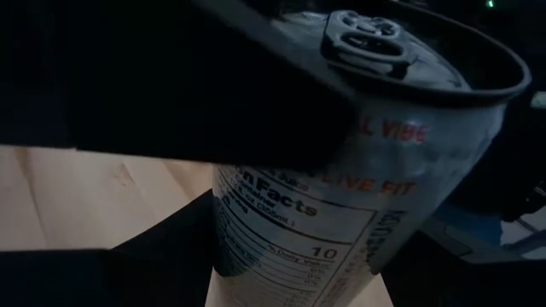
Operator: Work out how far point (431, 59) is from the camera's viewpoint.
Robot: 0.061 meters
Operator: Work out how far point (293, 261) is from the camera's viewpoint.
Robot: 0.065 meters
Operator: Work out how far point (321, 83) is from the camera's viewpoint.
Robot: 0.038 meters
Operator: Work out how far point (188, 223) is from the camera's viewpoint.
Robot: 0.071 meters
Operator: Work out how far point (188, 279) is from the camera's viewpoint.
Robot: 0.064 meters
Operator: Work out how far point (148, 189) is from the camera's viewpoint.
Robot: 0.330 meters
